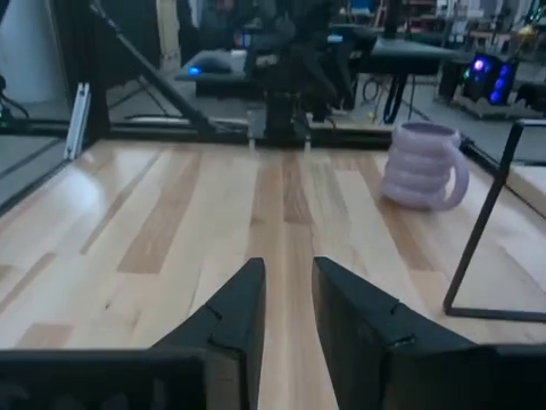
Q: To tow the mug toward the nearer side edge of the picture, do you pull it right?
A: yes
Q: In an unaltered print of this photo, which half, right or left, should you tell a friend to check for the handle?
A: right
